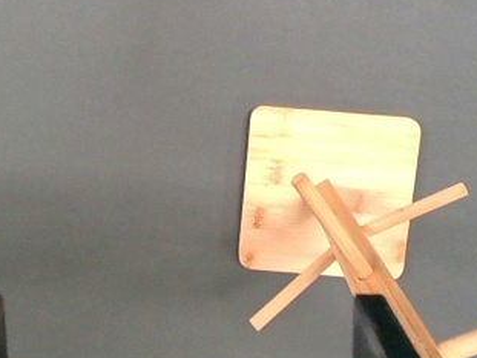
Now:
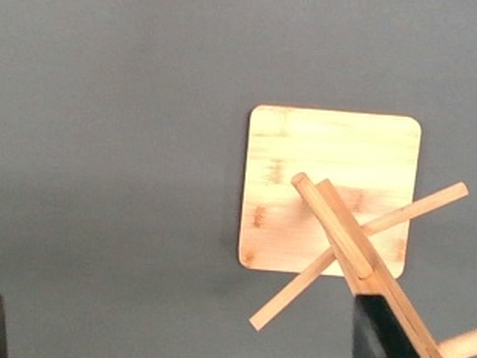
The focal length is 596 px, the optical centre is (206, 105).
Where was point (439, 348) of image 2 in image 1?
[439, 348]
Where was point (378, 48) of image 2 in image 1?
[378, 49]
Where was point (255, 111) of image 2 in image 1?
[255, 112]
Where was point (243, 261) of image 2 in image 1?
[243, 262]
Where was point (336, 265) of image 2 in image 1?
[336, 265]
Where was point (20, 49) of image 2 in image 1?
[21, 51]
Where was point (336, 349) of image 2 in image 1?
[336, 349]
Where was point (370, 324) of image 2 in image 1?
on the gripper
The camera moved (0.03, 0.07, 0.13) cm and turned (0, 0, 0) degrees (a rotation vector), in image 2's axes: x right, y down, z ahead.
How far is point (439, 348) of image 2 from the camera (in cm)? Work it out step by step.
In image 1: (439, 348)
Lens distortion: small
Corrected for the turn = (439, 348) rotated by (0, 0, 0) degrees = (439, 348)
Parallax in x = 439 − 439 = 0 px, too small to triangulate
Depth by eye ≈ 27.4 cm
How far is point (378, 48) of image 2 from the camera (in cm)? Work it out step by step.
In image 1: (378, 49)
Lens distortion: small
Corrected for the turn = (378, 49) rotated by (0, 0, 0) degrees = (378, 49)
Parallax in y = 49 − 48 = 1 px, too small to triangulate
Depth by eye ≈ 56.7 cm
